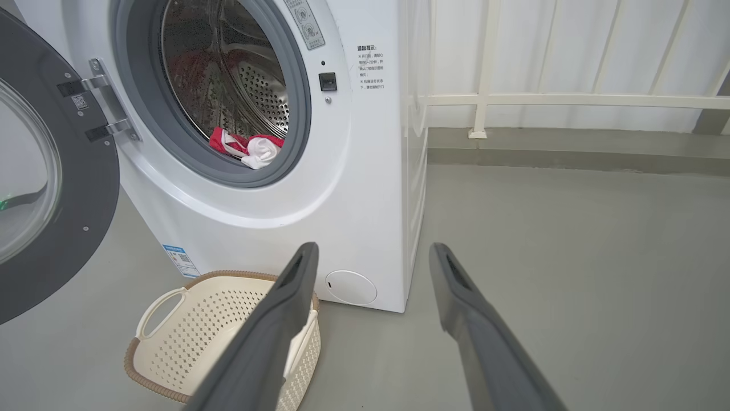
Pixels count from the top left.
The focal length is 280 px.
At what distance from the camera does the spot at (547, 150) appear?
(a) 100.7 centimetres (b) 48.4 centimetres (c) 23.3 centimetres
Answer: (a)
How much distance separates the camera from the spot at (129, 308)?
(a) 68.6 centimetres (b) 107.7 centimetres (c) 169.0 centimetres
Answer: (a)
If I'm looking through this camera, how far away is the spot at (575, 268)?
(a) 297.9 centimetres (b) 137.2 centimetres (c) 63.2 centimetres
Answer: (c)
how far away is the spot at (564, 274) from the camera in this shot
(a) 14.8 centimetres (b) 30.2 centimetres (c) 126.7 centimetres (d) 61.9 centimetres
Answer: (d)
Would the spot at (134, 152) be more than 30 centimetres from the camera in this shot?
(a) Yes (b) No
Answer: (a)
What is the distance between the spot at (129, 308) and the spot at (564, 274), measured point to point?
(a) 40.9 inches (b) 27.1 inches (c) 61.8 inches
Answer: (a)
